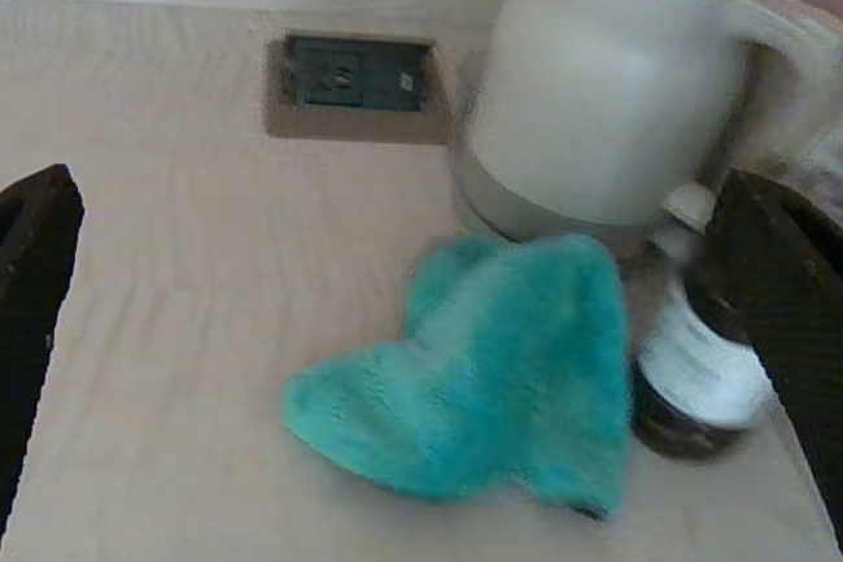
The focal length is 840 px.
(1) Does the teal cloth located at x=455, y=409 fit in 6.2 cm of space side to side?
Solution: No.
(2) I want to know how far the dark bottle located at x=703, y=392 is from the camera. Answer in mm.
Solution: Approx. 375 mm.
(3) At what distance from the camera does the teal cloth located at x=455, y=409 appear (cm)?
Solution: Approx. 36.9 cm.
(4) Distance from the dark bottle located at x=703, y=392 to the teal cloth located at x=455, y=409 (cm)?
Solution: Approx. 11.3 cm.
